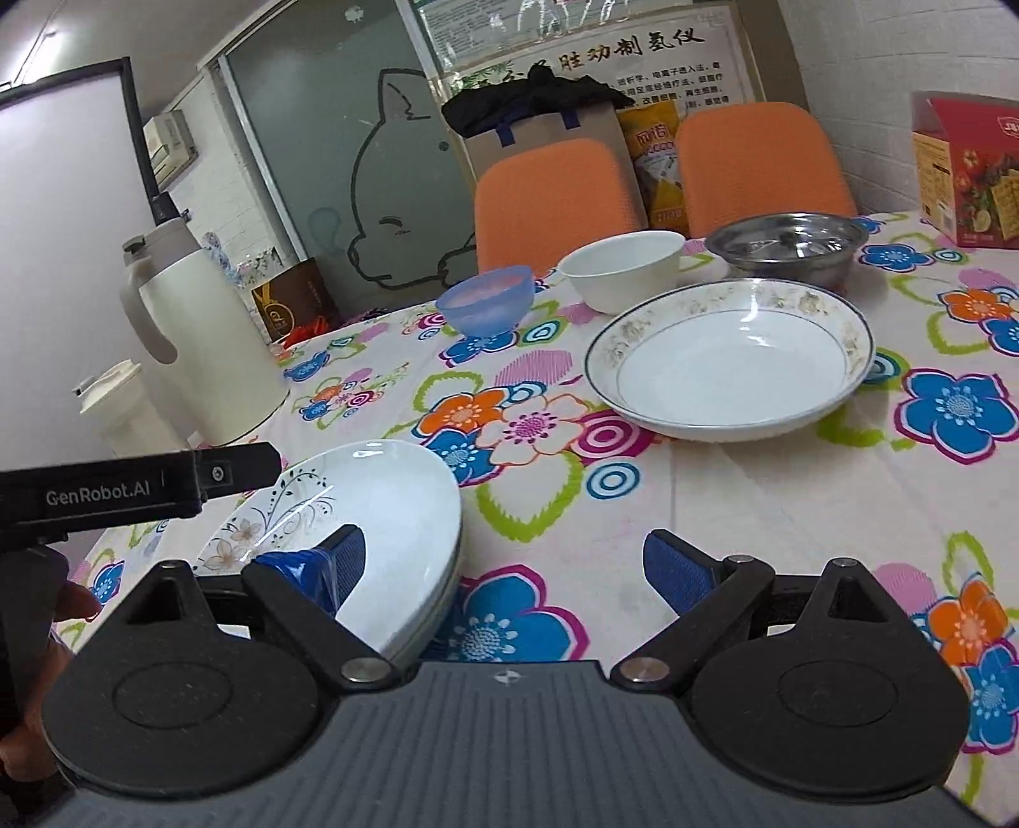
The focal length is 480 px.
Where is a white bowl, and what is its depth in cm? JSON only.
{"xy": [730, 360], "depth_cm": 29.0}
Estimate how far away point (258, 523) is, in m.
0.271
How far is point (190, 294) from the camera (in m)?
0.415
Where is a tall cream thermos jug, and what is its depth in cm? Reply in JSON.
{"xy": [189, 317], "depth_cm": 41.6}
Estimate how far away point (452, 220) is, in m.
1.555
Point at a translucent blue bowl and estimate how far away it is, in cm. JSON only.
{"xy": [490, 303], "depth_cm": 42.0}
